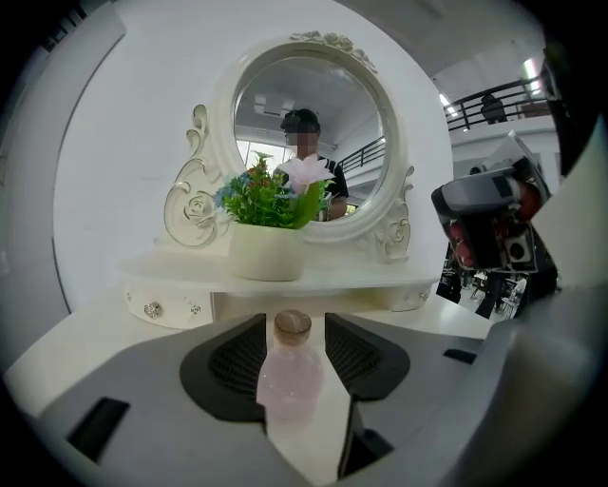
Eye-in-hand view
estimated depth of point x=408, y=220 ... 39.3 cm
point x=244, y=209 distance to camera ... 19.8 cm
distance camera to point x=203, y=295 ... 17.8 cm
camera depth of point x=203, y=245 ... 26.6 cm
